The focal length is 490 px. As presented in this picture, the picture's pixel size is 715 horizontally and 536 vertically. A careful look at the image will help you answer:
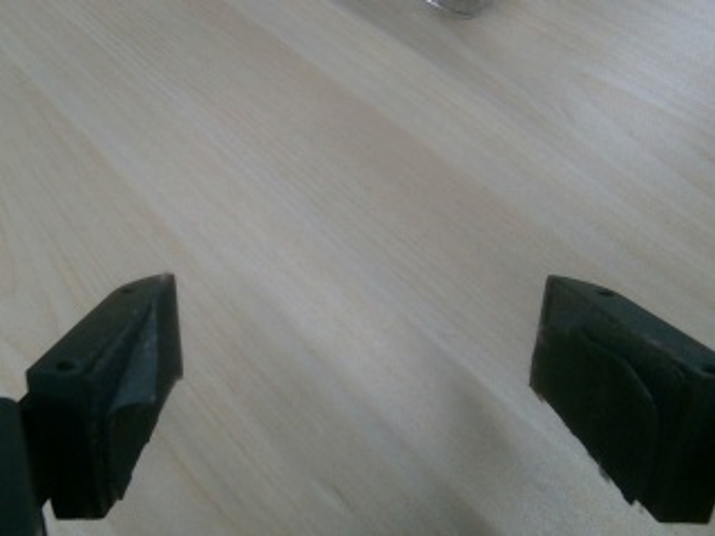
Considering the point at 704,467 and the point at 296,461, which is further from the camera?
the point at 296,461

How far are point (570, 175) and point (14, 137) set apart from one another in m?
0.185

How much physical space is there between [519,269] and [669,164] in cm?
6.7

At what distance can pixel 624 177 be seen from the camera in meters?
0.162

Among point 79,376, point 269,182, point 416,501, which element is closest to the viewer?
point 79,376

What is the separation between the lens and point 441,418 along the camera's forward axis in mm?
123

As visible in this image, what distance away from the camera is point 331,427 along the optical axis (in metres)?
0.120

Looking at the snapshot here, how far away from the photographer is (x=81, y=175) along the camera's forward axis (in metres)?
0.149

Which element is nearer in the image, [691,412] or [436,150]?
[691,412]

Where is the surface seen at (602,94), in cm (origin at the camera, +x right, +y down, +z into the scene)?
(8.6, -6.1, 17.9)

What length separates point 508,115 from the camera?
0.172m

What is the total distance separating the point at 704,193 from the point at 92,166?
0.639ft

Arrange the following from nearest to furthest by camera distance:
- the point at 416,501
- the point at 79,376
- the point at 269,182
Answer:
the point at 79,376 → the point at 416,501 → the point at 269,182

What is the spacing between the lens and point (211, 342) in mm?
127

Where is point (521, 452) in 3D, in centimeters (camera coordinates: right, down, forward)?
(3.9, 4.4, 12.1)

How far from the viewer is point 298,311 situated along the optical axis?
13.3 centimetres

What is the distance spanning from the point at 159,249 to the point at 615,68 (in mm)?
173

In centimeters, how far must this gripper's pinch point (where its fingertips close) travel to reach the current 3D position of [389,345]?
2.5

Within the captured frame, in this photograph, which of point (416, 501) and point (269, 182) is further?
point (269, 182)

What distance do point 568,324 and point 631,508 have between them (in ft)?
0.195

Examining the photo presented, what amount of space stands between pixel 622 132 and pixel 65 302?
0.184 m

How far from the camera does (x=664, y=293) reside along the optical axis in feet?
0.471

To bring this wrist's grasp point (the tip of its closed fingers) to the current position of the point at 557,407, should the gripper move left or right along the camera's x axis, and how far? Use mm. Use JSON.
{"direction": "right", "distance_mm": 38}

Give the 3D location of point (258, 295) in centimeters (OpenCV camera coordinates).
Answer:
(-2.8, 0.8, 13.4)

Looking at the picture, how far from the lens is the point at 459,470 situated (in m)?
0.118

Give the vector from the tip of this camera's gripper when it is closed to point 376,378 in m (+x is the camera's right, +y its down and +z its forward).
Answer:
(0.007, 0.022, 0.013)

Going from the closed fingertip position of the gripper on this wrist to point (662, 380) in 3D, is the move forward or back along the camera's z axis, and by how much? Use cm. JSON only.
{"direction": "back", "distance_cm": 4.2}
